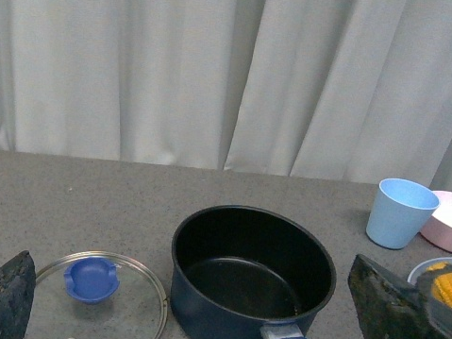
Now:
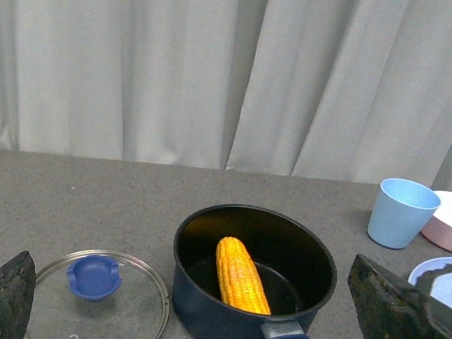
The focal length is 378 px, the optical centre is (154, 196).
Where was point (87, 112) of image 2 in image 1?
[84, 113]
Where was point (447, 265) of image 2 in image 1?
[447, 265]
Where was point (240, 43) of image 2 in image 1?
[237, 43]
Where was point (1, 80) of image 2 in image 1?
out of view
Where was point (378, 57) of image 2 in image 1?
[377, 56]
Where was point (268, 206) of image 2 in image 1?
[266, 206]
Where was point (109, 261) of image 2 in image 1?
[107, 262]
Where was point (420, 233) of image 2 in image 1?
[419, 234]
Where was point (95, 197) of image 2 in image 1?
[93, 198]
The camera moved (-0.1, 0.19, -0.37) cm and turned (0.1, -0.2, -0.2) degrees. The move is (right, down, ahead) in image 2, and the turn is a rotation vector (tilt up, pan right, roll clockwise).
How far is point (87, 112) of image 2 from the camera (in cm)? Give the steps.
In image 1: (84, 113)
Lens distortion: small
With the camera's turn undone = (84, 113) rotated by (-0.1, 0.2, 0.2) degrees = (86, 114)
Disparity in y = 114 − 112 = 2 px, too small to triangulate
Depth by eye ≈ 67.2 cm
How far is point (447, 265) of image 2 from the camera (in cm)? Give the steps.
In image 1: (447, 265)
Lens distortion: small
With the camera's turn undone = (447, 265) rotated by (-0.1, 0.2, 0.2) degrees = (449, 267)
Disparity in x = 449 − 447 = 2 px, too small to triangulate
Depth by eye ≈ 50.8 cm
